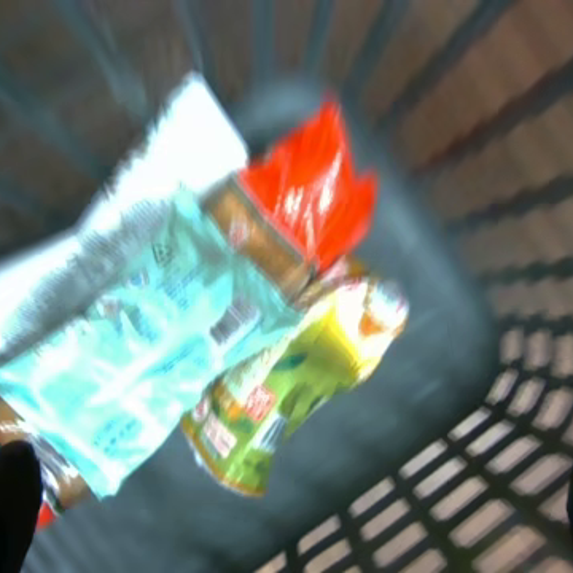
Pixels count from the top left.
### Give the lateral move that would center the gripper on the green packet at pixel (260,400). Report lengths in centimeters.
left by 1.7

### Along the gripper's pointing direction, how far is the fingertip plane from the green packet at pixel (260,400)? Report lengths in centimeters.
13.4

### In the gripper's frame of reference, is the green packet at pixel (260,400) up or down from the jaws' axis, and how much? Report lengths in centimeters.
down by 8.9

